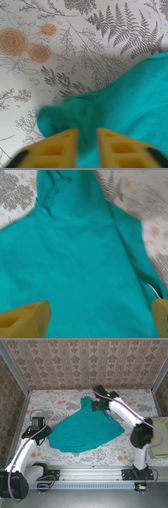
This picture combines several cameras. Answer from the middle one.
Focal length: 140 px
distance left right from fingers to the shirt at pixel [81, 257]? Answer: 33 mm left
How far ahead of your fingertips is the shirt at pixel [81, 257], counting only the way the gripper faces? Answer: approximately 159 mm
